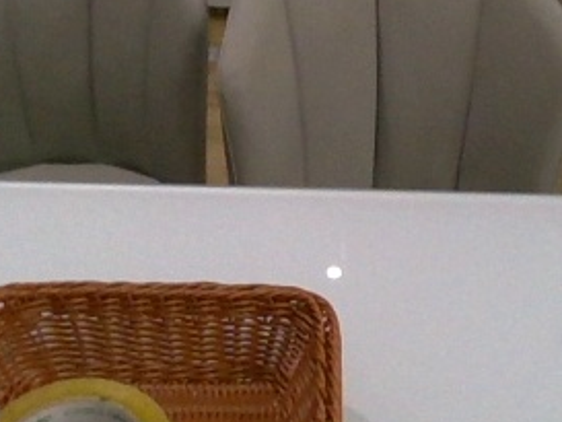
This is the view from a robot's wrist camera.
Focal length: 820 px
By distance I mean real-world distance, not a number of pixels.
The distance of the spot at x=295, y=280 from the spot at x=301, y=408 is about 192mm.
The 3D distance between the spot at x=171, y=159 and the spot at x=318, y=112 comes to 299mm.
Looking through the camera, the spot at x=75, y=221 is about 768mm away.
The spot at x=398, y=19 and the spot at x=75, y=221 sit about 497mm from each other.
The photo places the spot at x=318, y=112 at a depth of 1056mm.
